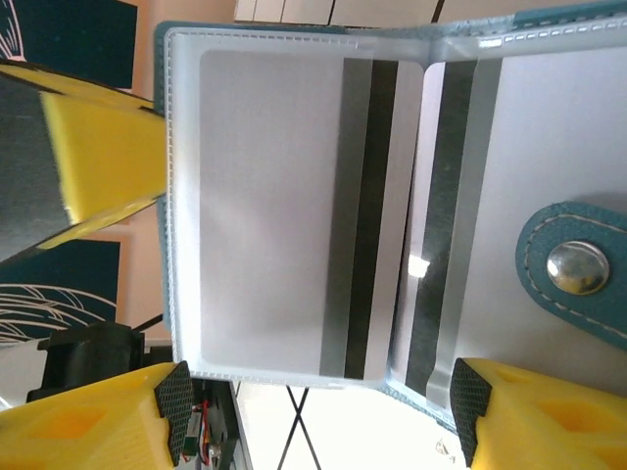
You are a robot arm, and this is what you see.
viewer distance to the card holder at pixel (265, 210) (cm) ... 10.3
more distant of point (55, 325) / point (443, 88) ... point (55, 325)
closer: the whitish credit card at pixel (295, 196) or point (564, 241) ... point (564, 241)
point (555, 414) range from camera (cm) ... 7.0
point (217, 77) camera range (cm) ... 9.7
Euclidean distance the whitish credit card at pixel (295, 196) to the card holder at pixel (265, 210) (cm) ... 0.9
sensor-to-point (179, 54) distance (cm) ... 9.6
